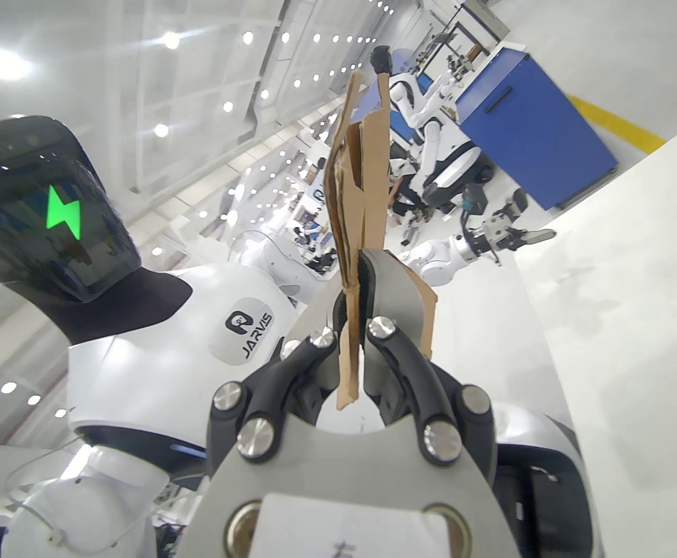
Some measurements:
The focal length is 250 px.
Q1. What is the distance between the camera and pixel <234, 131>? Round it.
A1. 5.4 m.

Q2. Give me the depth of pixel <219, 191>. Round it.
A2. 5.2 m.

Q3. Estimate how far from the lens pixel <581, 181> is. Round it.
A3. 1.3 m.

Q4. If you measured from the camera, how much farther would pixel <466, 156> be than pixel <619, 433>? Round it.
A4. 2.2 m.

